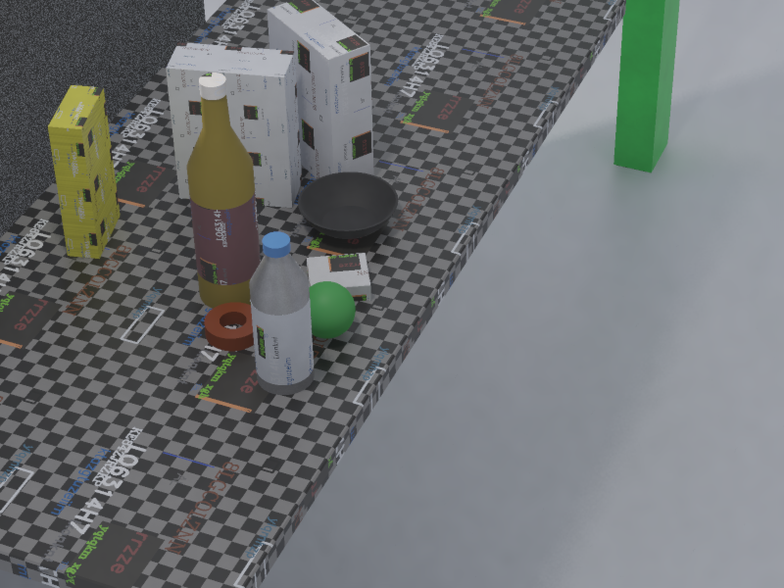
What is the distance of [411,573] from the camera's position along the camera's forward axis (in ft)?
9.593

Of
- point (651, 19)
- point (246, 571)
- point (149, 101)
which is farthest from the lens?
point (651, 19)

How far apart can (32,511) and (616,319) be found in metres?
1.516

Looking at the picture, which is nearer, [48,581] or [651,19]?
[48,581]

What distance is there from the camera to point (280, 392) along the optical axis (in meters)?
2.217

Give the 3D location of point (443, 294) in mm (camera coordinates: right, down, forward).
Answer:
(63, 1, 2390)

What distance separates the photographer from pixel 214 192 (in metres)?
2.229

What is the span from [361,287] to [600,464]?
0.892 m

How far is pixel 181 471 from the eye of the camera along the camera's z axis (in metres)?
2.125

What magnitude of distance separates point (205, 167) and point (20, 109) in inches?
25.24

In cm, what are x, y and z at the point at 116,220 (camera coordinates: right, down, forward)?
(-34.8, -9.2, 247.5)

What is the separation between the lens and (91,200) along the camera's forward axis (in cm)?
236.6

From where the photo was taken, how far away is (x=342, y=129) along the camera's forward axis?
97.04 inches

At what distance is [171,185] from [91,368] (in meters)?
0.365

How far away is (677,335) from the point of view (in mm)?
3341

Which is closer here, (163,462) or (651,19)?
(163,462)

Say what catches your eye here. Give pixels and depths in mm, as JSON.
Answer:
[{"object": "box", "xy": [250, 109], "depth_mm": 2411}, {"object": "ball", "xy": [330, 309], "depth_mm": 2251}]

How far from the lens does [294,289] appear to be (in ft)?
7.011
